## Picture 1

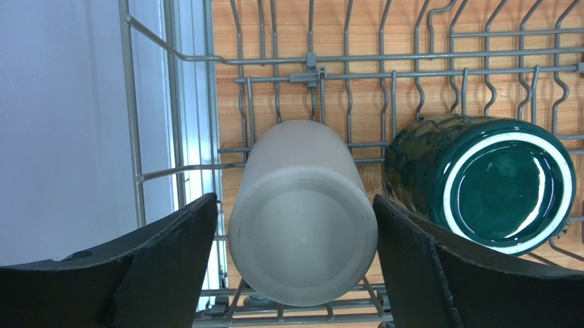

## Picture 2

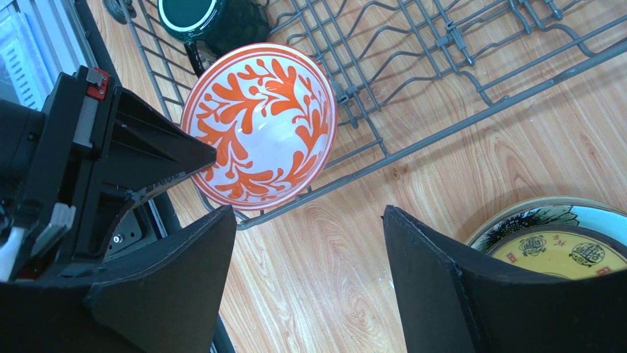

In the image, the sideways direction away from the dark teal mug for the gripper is right.
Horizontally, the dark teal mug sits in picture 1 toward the right.
